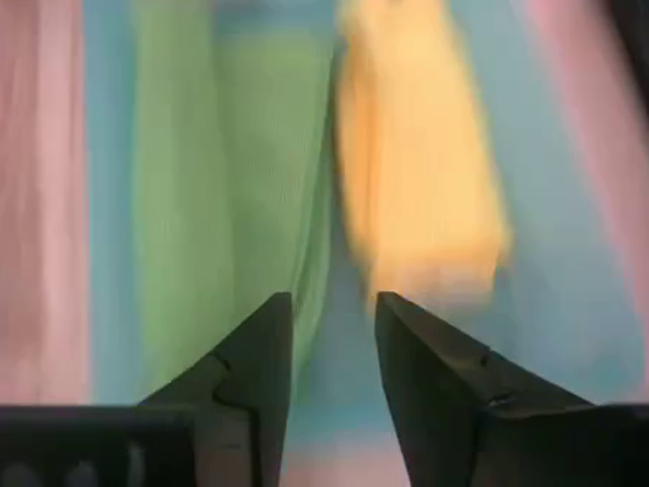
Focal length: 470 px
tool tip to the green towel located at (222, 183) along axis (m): 0.133
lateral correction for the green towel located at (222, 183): left
